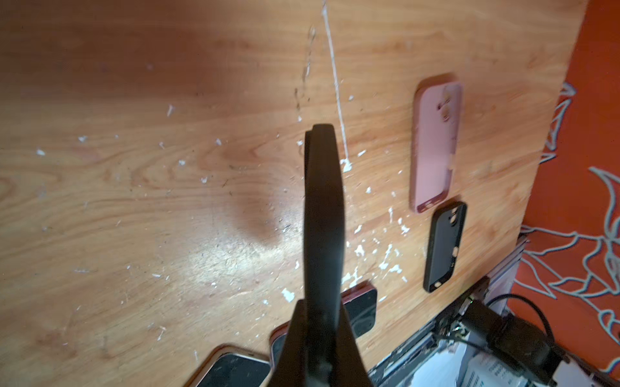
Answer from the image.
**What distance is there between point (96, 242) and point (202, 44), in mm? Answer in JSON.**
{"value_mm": 134}

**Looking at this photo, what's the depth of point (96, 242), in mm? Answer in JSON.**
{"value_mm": 137}

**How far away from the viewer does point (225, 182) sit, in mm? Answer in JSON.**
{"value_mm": 165}

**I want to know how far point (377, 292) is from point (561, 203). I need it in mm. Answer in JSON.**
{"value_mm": 589}

